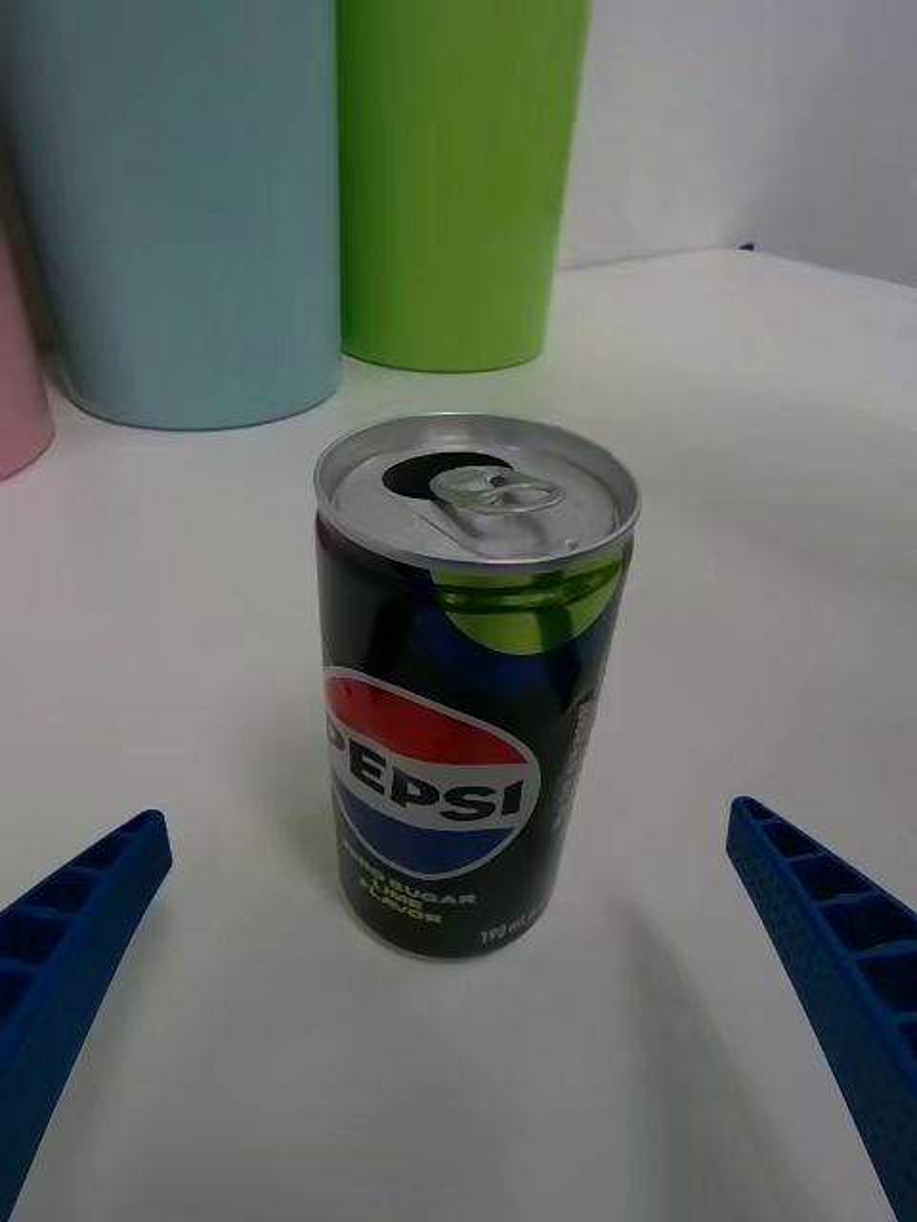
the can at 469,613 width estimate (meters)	0.048
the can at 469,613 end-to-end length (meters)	0.111
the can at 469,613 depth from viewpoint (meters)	0.106
